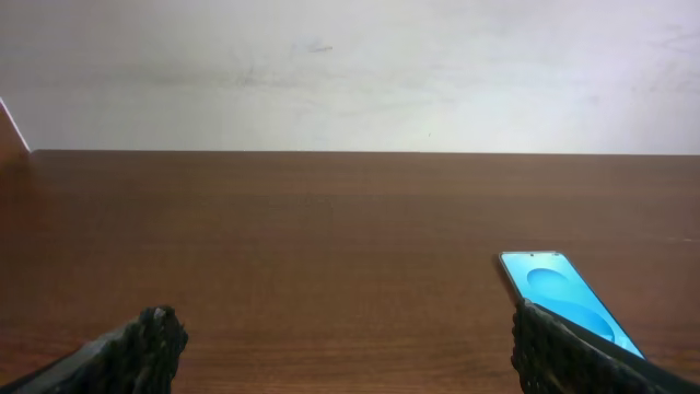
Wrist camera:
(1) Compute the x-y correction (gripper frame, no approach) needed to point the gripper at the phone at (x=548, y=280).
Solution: You'd move 19.0 centimetres to the right and 14.9 centimetres down.
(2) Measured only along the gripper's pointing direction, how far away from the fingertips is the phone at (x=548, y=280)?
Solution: Estimated 19.9 centimetres.
